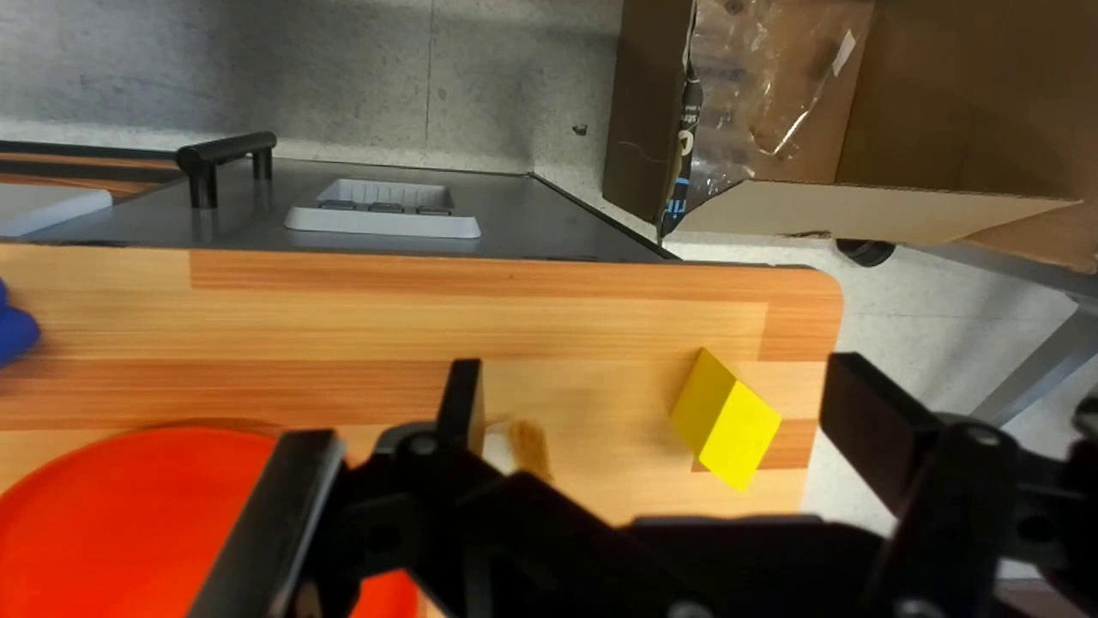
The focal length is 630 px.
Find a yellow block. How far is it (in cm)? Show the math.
Pixel: (726, 421)
Edge pixels: (691, 453), (750, 389)
Size in pixels = sqrt((750 - 691)**2 + (453 - 389)**2) = 87 px
Physical size ~ 3.7 cm
Distance from the camera = focal length * physical size / size in pixels = 630 * 3.7 / 87 = 26.8 cm
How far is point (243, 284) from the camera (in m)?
0.251
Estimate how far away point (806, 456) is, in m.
0.326
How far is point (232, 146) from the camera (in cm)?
45.3
